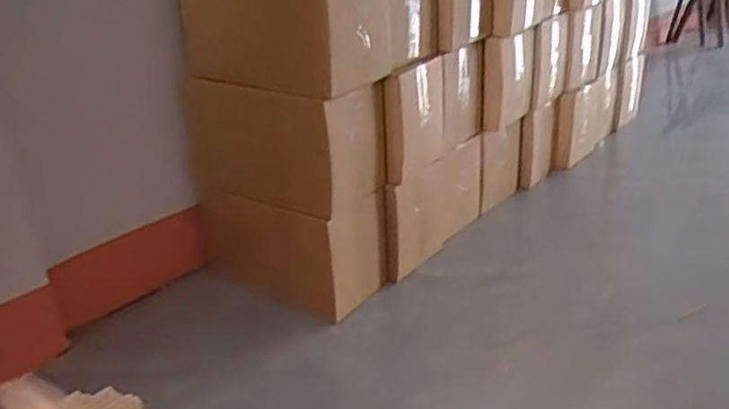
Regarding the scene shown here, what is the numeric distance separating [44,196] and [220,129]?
35.3 cm

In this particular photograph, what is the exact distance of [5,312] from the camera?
1.26 m

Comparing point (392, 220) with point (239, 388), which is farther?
point (392, 220)

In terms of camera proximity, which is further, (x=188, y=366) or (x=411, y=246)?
(x=411, y=246)

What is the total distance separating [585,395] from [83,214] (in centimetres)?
101.9

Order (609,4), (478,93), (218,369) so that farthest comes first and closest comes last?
(609,4) → (478,93) → (218,369)

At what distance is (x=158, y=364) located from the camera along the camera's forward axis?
4.367 ft

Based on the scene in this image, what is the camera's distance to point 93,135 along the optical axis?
1.34m

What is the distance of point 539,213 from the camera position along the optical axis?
6.506 ft

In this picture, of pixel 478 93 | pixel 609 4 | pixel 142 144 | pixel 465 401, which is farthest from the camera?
pixel 609 4

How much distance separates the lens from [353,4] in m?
1.18

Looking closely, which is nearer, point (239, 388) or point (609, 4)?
point (239, 388)

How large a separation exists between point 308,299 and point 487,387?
423mm

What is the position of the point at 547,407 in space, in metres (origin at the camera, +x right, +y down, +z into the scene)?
(0.308, 0.343, 1.128)

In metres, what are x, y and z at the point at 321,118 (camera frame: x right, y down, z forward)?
(-0.078, -0.157, 1.232)

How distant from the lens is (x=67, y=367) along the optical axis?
1.30 m

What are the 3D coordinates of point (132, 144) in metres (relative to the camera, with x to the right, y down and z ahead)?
(-0.497, -0.128, 1.447)

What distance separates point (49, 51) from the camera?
1.21 meters

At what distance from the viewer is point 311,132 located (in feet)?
4.19

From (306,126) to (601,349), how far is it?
79.6cm

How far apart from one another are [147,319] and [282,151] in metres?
0.48

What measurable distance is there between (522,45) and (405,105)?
18.46 inches

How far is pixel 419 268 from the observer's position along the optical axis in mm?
1592
